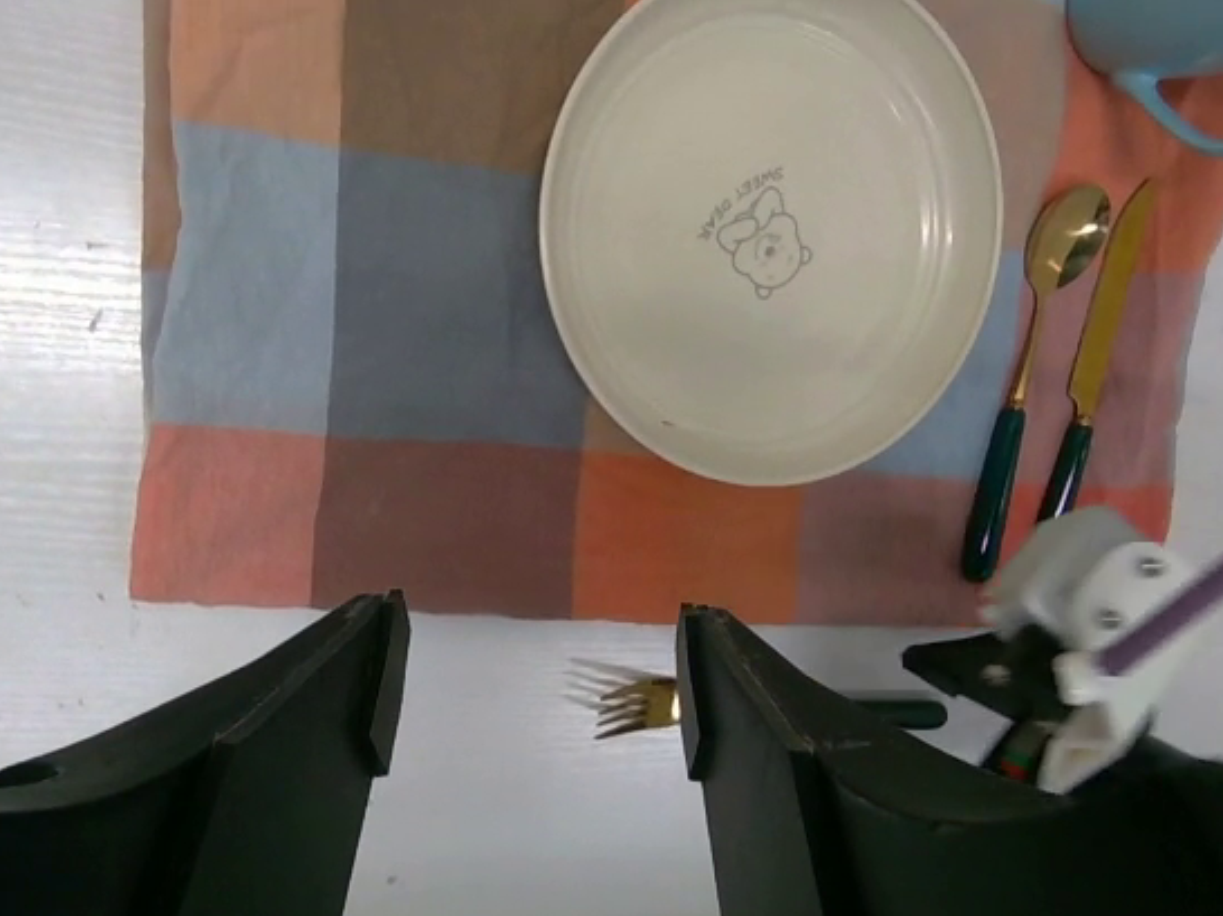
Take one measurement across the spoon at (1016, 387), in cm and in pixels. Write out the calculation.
Physical span ≈ 17.3 cm
Endpoints: (960, 556), (1084, 187)
Span in the image = √((1084 - 960)² + (556 - 187)²) = 389 px
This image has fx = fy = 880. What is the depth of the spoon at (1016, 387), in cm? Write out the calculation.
Depth = focal length · physical span / span in the image = 880 · 17.3 / 389 = 39.1 cm
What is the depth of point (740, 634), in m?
0.125
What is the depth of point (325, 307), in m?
0.316
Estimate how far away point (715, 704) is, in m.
0.123
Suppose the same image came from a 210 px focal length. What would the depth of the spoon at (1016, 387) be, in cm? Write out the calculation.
Depth = focal length · physical span / span in the image = 210 · 17.3 / 389 = 9.3 cm
